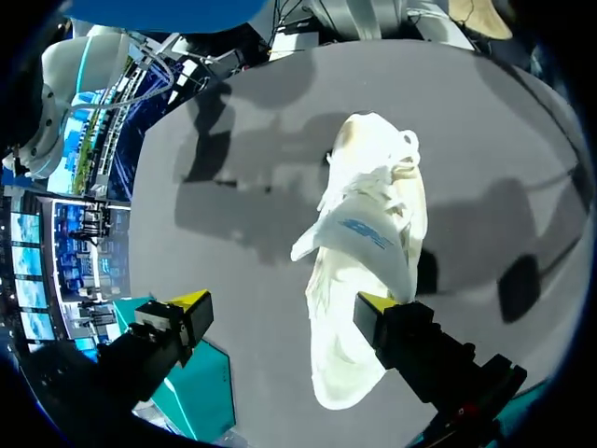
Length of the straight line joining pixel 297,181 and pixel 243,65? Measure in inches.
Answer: 63.7 inches
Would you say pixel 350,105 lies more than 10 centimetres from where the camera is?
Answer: yes
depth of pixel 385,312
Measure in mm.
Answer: 70 millimetres
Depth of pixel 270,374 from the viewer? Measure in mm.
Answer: 265 millimetres
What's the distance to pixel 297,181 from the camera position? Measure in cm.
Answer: 26.3 centimetres
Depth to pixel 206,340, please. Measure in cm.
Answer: 34.0 centimetres
